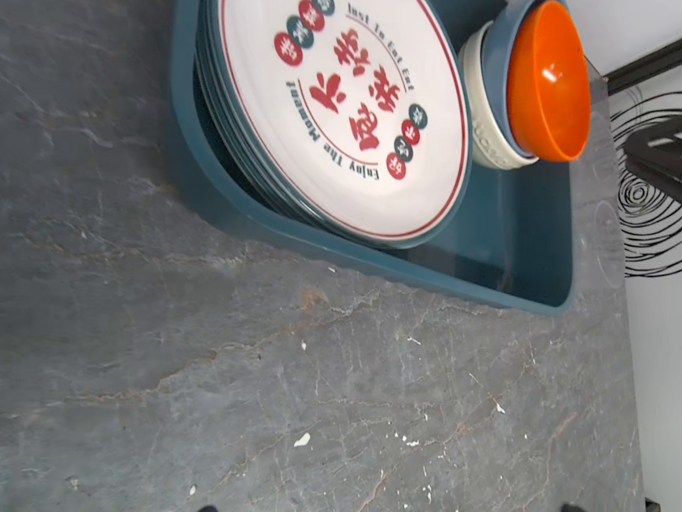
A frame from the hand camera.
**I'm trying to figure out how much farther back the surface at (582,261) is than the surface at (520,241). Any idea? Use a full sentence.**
With the surface at (520,241) set to zero depth, the surface at (582,261) sits at 14.1 cm.

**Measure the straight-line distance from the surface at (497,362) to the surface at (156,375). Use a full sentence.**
The vector from the surface at (497,362) to the surface at (156,375) has a length of 30.3 cm.

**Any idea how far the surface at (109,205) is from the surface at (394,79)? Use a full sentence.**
The 3D distance between the surface at (109,205) and the surface at (394,79) comes to 20.3 cm.

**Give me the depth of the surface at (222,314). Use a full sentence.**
In this image, the depth of the surface at (222,314) is roughly 23.3 cm.

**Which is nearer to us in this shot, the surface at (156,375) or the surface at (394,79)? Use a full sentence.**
In this photo, of the surface at (156,375) and the surface at (394,79), the one closer to the camera is the surface at (156,375).

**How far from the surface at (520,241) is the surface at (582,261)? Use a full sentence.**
The surface at (520,241) lies at a distance from the surface at (582,261) of about 21.6 cm.

